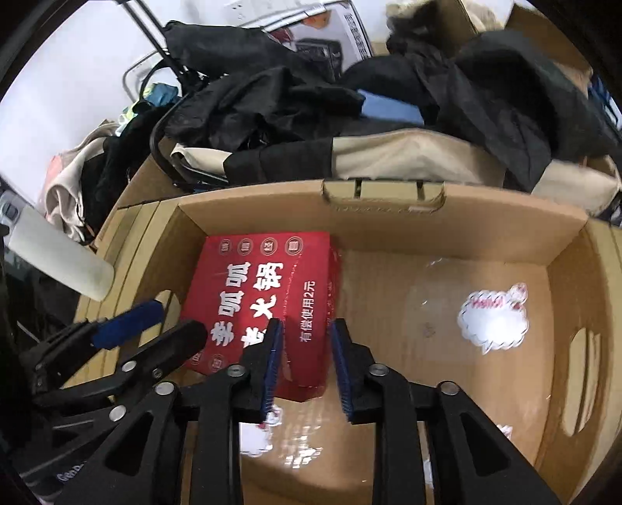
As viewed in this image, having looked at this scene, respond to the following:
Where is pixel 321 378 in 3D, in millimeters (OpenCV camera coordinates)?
(8, 60, 116)

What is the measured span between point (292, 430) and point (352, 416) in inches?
3.82

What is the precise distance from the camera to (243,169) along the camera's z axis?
0.926ft

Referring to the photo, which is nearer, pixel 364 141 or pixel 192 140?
pixel 364 141

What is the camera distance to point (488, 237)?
12.0cm

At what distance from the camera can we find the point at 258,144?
296mm

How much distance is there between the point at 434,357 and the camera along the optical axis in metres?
0.127

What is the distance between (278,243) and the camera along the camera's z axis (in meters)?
0.151

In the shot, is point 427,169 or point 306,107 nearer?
point 427,169

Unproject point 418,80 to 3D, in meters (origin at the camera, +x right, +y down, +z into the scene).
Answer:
(0.185, -0.301, 0.276)

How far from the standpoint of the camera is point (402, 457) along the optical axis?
40 millimetres

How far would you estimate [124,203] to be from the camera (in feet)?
1.205

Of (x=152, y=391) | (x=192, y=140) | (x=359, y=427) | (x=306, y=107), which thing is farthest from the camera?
(x=192, y=140)

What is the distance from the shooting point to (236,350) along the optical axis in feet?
0.427

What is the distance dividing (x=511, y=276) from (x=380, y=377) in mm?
141

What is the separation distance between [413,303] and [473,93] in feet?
0.622

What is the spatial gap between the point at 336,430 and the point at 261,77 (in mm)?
373
